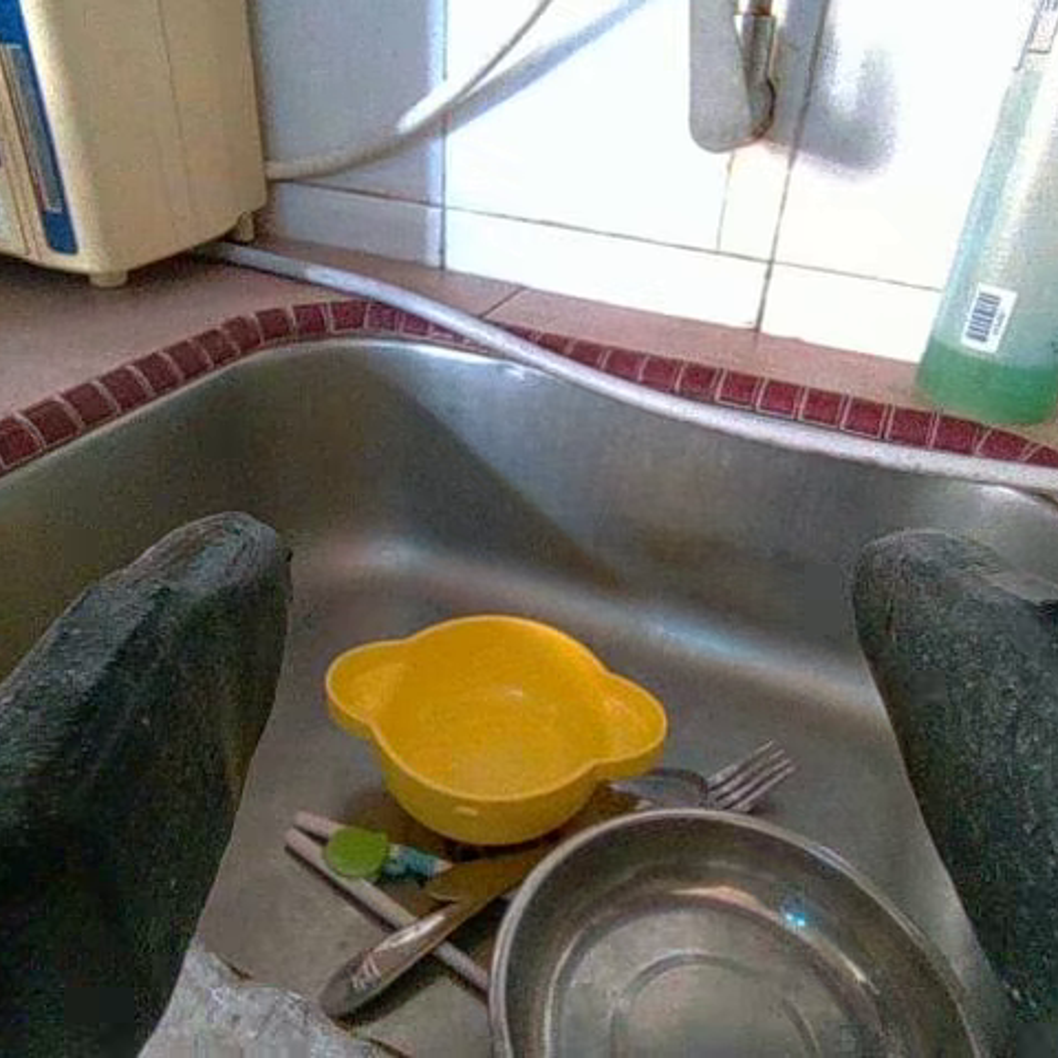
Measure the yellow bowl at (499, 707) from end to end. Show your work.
True size: about 10.8 cm
Opposite edges: (386, 780), (587, 652)
Size in pixels = sqrt((587 - 386)^2 + (780 - 652)^2) = 238 px
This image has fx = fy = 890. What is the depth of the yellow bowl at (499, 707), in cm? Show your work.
Distance from the camera = focal length * true size / size in pixels = 890 * 10.8 / 238 = 40.4 cm
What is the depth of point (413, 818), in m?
0.390
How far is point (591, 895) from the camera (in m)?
0.340
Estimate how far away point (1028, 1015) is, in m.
0.069
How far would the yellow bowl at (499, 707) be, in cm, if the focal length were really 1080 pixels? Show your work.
Distance from the camera = focal length * true size / size in pixels = 1080 * 10.8 / 238 = 49.0 cm
